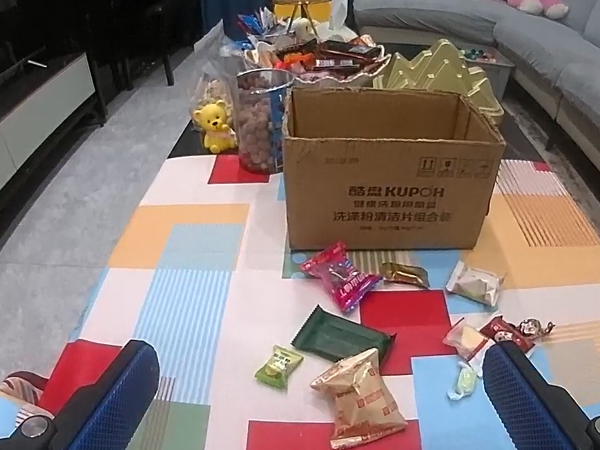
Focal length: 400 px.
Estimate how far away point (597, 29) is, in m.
1.569
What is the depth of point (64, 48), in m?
1.478
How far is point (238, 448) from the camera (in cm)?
30.4
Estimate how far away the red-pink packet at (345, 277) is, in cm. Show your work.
Physical size ≈ 6.8 cm
Endpoints: (320, 252), (363, 296)
Apparent size = √((363 - 320)² + (296 - 252)²) = 62 px
Depth = focal length · physical size / apparent size = 400 · 6.8 / 62 = 43.9 cm
